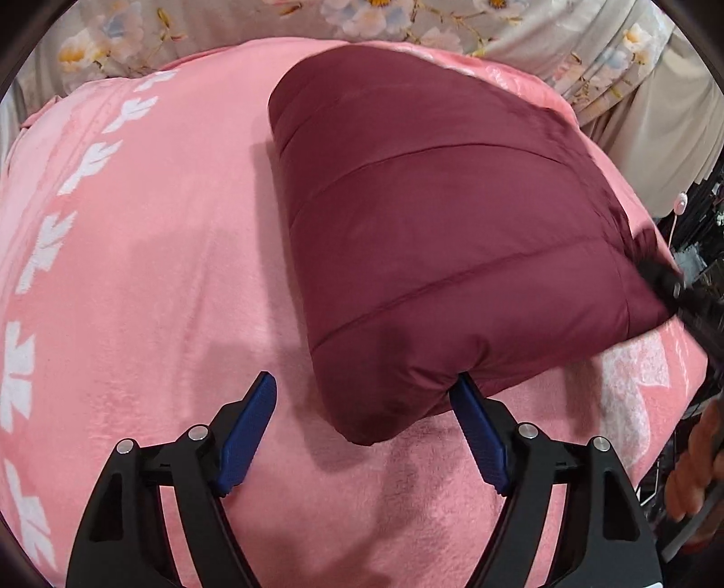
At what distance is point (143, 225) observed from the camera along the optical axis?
16.2 cm

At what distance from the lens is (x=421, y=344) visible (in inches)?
3.04

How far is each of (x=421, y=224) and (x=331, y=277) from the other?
1.38 inches

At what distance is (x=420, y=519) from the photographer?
0.345 feet

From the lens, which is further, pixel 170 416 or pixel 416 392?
pixel 170 416

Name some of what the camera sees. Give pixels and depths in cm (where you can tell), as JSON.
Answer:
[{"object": "pink blanket", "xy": [150, 281], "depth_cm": 14.3}, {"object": "small pink knob", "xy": [680, 202]}]

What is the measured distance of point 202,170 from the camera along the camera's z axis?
19.7 cm

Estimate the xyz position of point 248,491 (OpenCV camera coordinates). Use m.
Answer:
(-0.055, 0.090, 0.101)

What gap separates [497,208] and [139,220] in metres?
0.24

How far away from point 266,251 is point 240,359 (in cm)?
7.0

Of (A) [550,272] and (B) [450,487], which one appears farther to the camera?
(B) [450,487]

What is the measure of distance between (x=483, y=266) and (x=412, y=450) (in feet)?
0.31

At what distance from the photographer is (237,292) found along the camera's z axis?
5.90 inches

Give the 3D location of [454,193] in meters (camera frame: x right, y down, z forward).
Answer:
(0.030, -0.036, 0.085)

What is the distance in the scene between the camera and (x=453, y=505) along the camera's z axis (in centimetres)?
10.9

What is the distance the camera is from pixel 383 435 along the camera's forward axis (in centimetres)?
10.0

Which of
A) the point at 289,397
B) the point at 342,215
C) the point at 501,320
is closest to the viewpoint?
the point at 501,320

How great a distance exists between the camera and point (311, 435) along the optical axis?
0.12 meters
